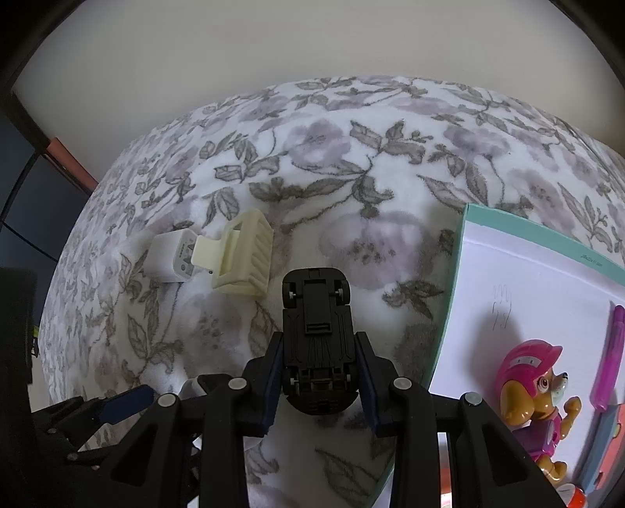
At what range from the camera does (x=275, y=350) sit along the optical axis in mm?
99

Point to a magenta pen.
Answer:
[609,355]

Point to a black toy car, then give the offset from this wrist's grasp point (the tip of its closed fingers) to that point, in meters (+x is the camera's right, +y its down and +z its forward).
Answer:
(315, 336), offset (-0.002, -0.009, -0.022)

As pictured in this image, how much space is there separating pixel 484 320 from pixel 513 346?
26 mm

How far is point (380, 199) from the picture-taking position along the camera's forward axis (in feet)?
0.52

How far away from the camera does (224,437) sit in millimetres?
51

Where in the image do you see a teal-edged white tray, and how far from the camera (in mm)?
(519,281), 110 mm

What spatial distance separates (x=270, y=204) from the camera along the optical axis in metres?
0.18

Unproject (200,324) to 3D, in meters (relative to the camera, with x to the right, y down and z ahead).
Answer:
(-0.085, 0.036, 0.159)

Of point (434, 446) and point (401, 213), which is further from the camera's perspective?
point (401, 213)

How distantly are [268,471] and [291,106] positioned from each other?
0.36 metres

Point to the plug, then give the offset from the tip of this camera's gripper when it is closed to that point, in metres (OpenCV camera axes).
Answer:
(169, 255), offset (-0.116, -0.052, 0.032)

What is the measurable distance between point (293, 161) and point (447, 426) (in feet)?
0.70

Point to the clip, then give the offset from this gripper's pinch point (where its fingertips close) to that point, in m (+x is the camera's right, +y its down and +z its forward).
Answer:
[246,255], offset (-0.042, -0.048, 0.006)

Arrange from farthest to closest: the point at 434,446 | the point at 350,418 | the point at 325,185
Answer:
the point at 325,185 > the point at 350,418 > the point at 434,446

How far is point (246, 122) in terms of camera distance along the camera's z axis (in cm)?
26.4

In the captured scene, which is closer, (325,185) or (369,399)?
(369,399)

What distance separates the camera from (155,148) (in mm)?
351

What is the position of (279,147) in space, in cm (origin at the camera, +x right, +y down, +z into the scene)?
(-3.6, -12.3, 20.7)

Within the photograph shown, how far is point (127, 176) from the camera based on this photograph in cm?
34.9

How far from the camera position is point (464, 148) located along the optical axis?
0.16 m

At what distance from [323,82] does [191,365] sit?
14.85 inches
